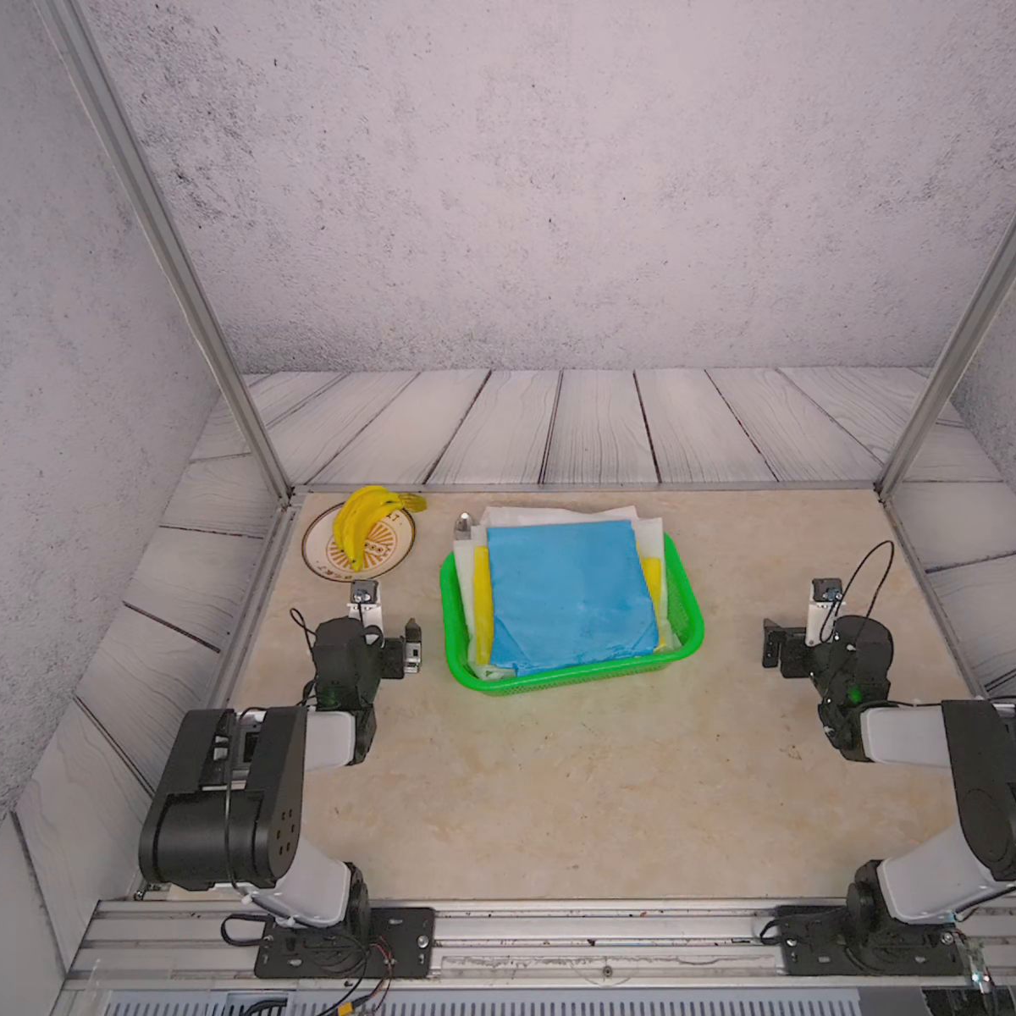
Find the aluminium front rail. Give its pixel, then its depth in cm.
(728, 956), 74.2 cm
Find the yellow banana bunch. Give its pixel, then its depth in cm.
(362, 506), 112.4 cm
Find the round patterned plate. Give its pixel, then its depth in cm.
(389, 543), 114.6 cm
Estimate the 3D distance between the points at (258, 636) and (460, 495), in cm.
43.4
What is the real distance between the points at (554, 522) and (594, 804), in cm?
41.6
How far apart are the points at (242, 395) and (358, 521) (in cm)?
28.7
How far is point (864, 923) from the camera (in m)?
0.667
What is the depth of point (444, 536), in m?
1.160
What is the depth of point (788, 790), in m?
0.867
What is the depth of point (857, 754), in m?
0.692
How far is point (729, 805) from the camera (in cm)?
85.1
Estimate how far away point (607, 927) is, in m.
0.761
